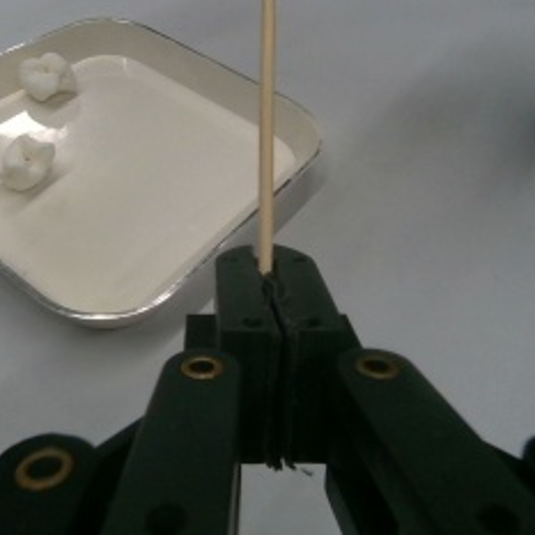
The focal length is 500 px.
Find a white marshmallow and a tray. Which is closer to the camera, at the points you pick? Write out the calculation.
White marshmallow: at (49, 81), depth ≈ 23.2 cm
Tray: at (102, 239), depth ≈ 19.4 cm
Comparison: 19.4 < 23.2
Closer to the camera: tray
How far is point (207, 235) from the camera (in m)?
0.202
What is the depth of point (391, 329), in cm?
18.5
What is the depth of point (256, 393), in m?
0.078
